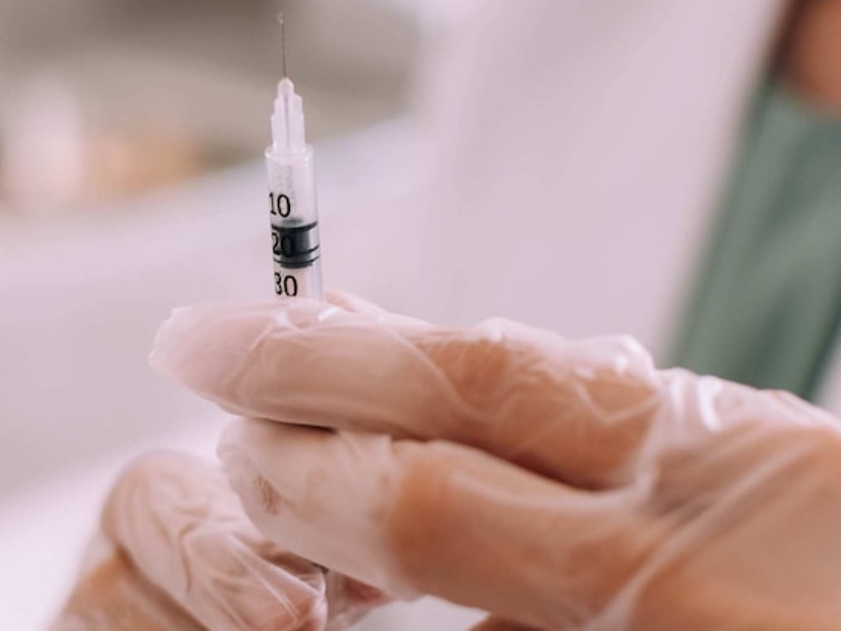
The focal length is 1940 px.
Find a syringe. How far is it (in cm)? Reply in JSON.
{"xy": [292, 197], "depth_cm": 27.8}
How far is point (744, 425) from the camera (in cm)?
24.5
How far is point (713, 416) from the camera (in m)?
0.248
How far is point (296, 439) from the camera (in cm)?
26.4
